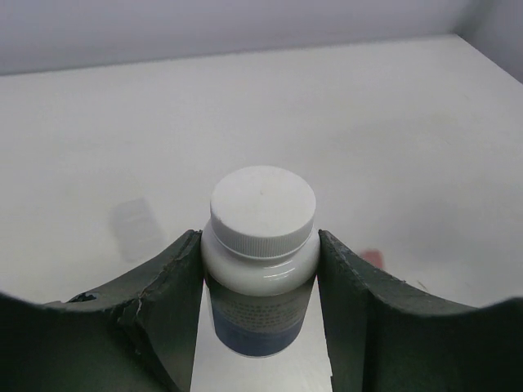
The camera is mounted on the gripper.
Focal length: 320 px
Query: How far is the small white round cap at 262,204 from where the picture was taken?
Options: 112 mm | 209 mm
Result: 112 mm
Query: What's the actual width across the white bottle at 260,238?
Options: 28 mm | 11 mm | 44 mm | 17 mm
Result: 44 mm
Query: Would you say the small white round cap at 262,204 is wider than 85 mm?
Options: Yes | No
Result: No
